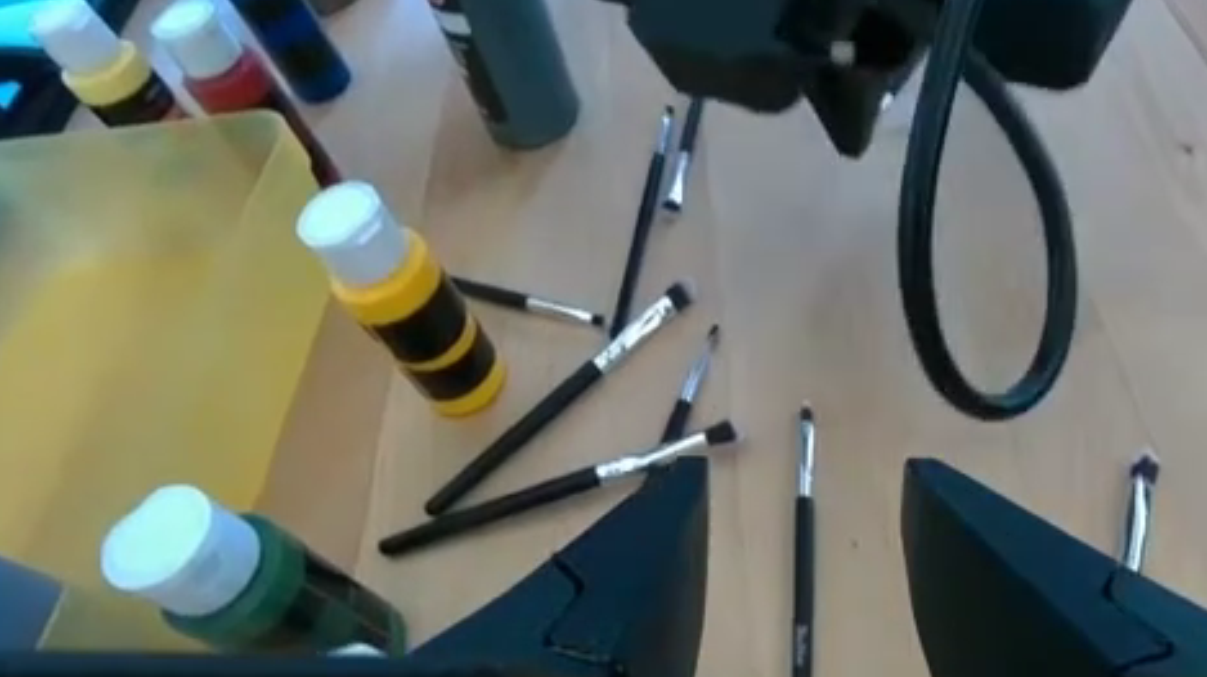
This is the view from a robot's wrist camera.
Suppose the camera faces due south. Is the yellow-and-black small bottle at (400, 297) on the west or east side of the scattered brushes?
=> east
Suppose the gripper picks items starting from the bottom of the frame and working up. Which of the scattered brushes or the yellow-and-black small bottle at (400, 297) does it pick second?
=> the yellow-and-black small bottle
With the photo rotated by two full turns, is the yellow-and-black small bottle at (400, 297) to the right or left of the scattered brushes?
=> left
